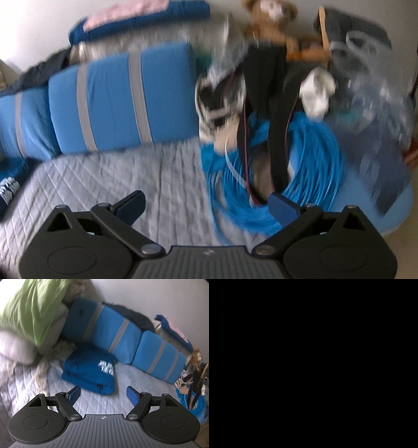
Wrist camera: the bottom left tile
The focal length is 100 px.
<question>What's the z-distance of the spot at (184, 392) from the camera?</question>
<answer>68.1 centimeters or so.</answer>
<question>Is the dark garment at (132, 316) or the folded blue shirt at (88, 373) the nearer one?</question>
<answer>That's the folded blue shirt.</answer>
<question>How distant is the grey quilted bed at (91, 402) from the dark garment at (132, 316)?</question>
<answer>About 62.4 centimeters apart.</answer>
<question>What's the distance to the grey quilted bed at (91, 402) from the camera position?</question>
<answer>Roughly 36.8 centimeters.</answer>
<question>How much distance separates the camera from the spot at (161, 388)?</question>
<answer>Estimated at 68.1 centimeters.</answer>
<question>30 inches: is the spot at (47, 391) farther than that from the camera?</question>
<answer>No.</answer>
